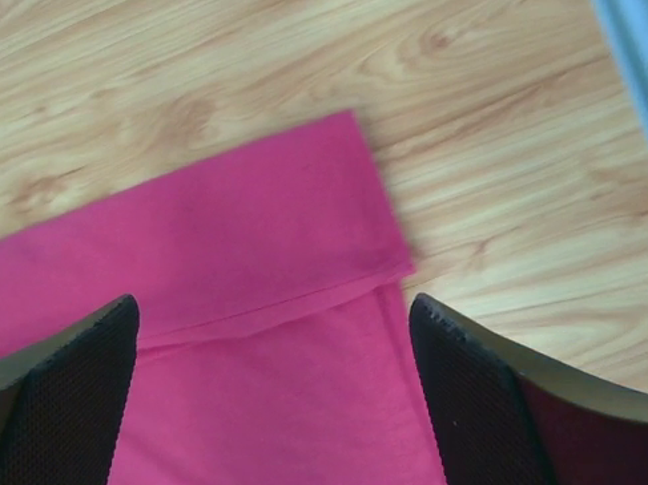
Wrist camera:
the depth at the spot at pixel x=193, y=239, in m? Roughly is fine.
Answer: Looks like 0.31 m.
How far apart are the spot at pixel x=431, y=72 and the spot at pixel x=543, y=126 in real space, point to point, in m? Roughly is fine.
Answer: That's roughly 0.07 m.
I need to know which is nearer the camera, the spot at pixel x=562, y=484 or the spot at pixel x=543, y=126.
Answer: The spot at pixel x=562, y=484 is nearer.
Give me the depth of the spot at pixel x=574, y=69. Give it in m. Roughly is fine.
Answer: I'd estimate 0.30 m.
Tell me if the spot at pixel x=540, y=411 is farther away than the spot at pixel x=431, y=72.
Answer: no
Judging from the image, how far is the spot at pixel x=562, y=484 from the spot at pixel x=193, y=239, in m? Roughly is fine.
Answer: The distance is about 0.27 m.
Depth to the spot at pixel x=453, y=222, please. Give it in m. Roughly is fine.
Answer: I'd say 0.30 m.
